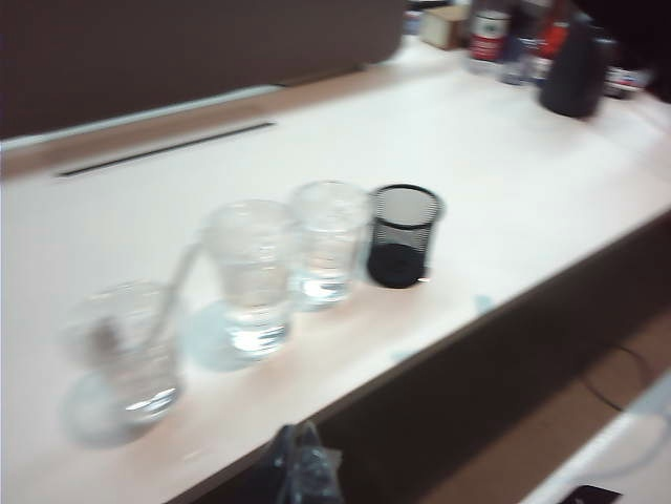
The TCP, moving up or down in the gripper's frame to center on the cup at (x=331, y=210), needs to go 5 inches down.
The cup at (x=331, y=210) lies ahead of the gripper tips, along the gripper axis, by 16 inches.
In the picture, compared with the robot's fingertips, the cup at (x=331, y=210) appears higher.
